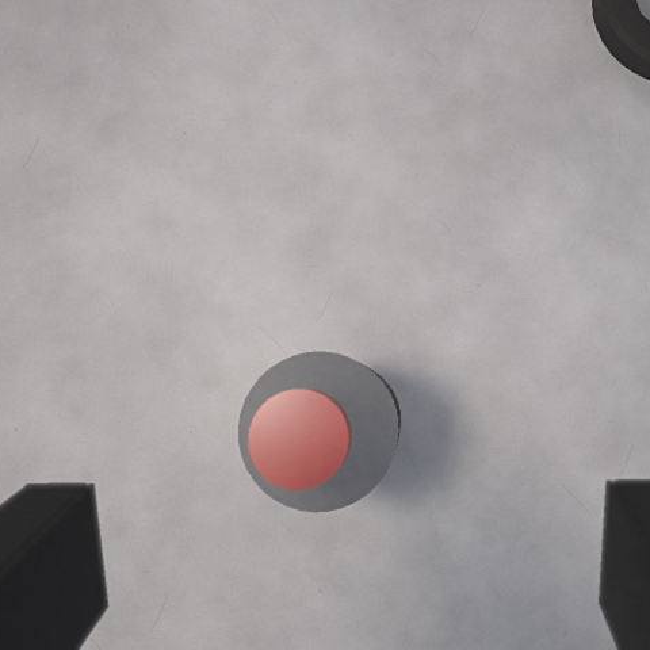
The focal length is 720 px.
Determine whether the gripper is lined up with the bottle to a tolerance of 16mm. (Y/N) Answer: N
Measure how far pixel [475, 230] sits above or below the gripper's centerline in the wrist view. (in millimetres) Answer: Up by 19mm
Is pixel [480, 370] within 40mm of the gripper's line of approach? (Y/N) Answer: N
